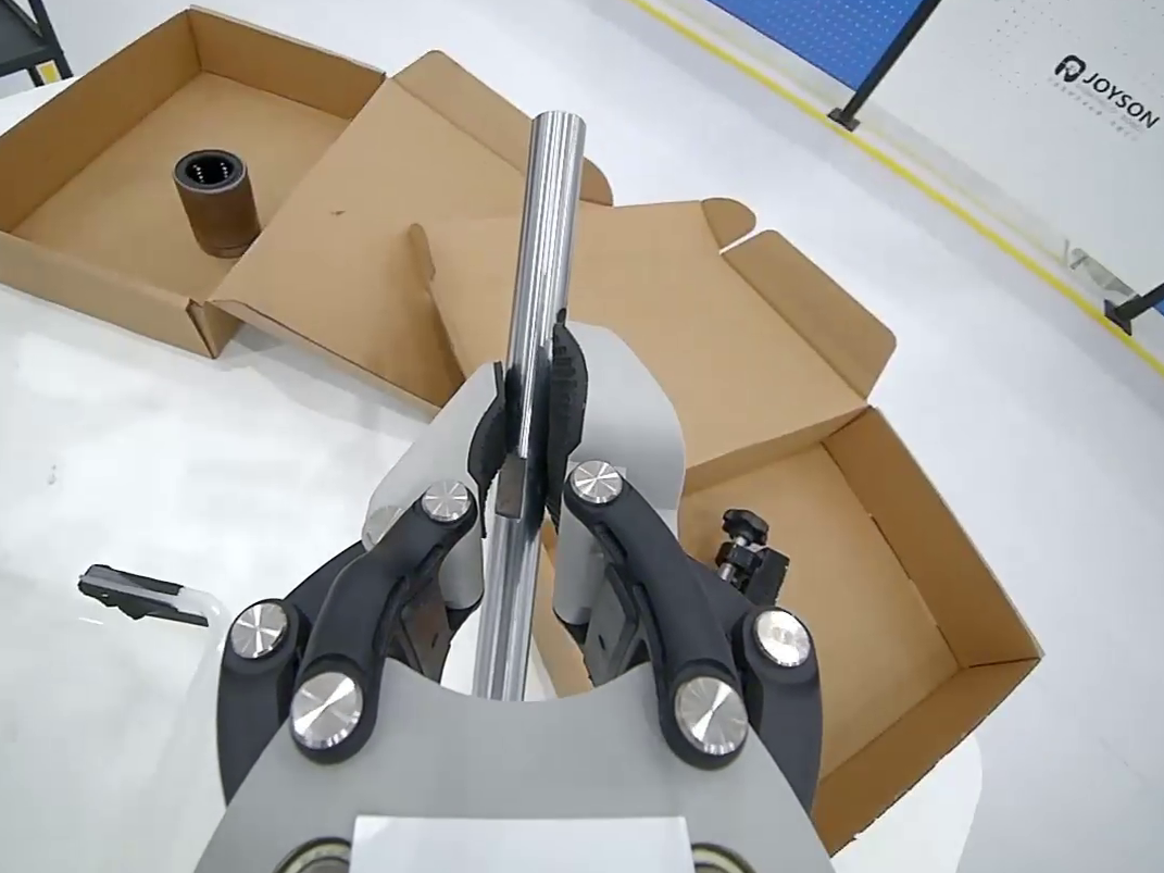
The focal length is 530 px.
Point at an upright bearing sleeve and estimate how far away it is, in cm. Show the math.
Position in the image: (218, 207)
Edge pixels: (187, 214), (253, 190)
Size in the image = sqrt((253 - 187)^2 + (214 - 190)^2) = 70 px
Actual size: about 4.9 cm
Distance from the camera = focal length * actual size / size in the image = 530 * 4.9 / 70 = 37.1 cm
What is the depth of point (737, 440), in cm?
37.1
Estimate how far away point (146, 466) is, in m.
0.333
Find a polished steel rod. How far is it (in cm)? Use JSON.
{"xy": [552, 229], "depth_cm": 13.0}
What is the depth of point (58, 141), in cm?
41.1
